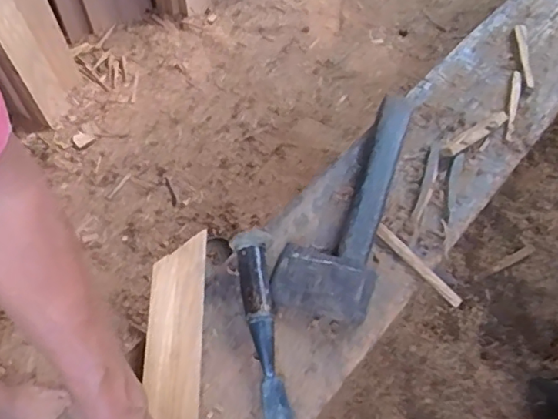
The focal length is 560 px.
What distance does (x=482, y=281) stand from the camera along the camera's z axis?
1.215 m

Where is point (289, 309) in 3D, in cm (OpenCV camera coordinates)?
(0.9, 11.1, 62.9)

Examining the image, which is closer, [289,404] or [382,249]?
[289,404]

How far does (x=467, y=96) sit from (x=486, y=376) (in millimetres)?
572

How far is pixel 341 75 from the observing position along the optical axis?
5.969 ft

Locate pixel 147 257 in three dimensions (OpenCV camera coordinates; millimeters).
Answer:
(-317, 115, 1307)

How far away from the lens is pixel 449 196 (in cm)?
74.1

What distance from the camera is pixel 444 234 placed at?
2.350ft

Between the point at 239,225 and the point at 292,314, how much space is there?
771 millimetres

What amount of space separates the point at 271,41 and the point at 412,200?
3.762ft

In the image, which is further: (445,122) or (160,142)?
(160,142)

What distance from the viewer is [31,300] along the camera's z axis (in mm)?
417

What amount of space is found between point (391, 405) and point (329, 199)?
21.21 inches

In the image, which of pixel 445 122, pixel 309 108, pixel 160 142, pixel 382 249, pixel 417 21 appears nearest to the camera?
pixel 382 249

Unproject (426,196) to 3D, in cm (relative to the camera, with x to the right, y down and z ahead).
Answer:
(18.6, -1.7, 74.6)

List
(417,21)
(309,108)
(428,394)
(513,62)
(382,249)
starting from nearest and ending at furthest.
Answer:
(382,249), (513,62), (428,394), (309,108), (417,21)

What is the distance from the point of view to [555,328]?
114.9 cm

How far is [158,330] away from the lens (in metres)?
0.584

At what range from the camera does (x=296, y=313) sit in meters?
0.627

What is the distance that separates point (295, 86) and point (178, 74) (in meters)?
0.359

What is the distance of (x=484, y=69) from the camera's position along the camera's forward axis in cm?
90.5

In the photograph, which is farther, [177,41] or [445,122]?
[177,41]

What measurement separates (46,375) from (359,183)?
2.608 feet
